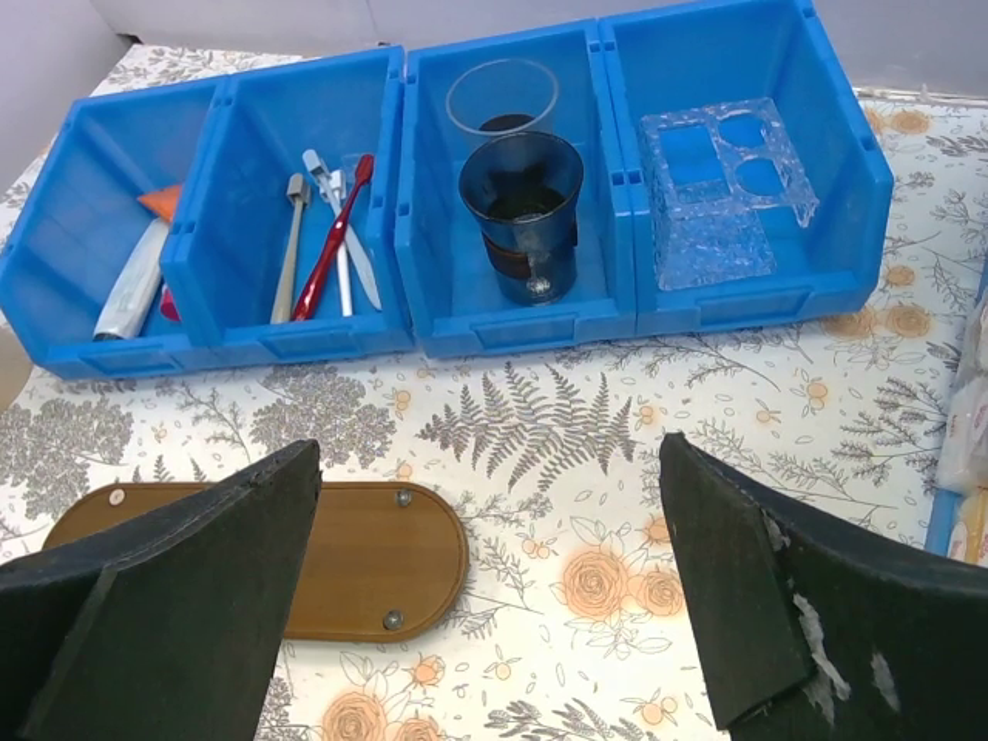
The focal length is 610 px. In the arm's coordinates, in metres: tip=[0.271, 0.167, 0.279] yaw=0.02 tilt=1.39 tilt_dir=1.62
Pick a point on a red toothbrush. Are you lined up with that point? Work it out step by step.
Red toothbrush: pixel (311, 297)
Going straight down, the gripper lands at: (569, 613)
Offset right in the image ≈ -0.199 m
Offset up in the image ≈ 0.249 m
Image right, in the arm's axes = (cos(yaw), sin(yaw)) = (cos(0.02), sin(0.02)) = (1.000, 0.020)
Image up, in the arm's axes = (-sin(yaw), cos(yaw)) = (-0.020, 1.000)
Move = offset right × image right + offset up × image up = -0.199 × (1.000, 0.020) + 0.249 × (-0.020, 1.000) = (-0.204, 0.245) m
Goal = tip + move = (0.271, 0.167) + (-0.204, 0.245) = (0.067, 0.412) m
Length of the move = √((-0.204)² + 0.245²) = 0.319 m
Lined up (within 0.02 m)? 0.319 ≥ 0.02, so no
